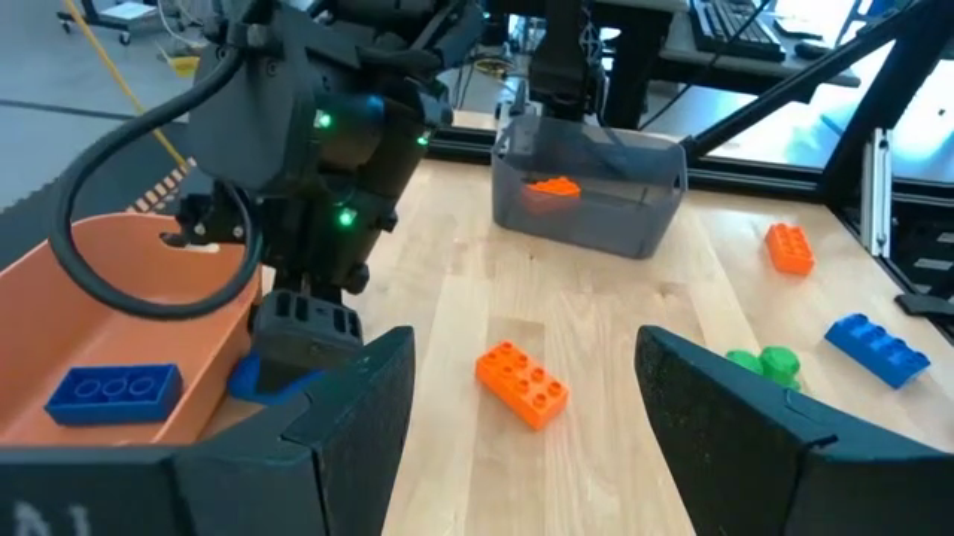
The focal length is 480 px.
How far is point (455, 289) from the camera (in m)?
0.443
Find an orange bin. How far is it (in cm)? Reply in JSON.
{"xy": [64, 332], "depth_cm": 33.7}
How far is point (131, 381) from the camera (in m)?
0.317
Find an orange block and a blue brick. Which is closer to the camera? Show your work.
Orange block: pixel (517, 380), depth ~ 34.3 cm
Blue brick: pixel (880, 350), depth ~ 39.3 cm
Comparison: 34.3 < 39.3
Closer: orange block
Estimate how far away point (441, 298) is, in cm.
43.2
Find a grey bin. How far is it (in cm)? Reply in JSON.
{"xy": [623, 166], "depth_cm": 58.7}
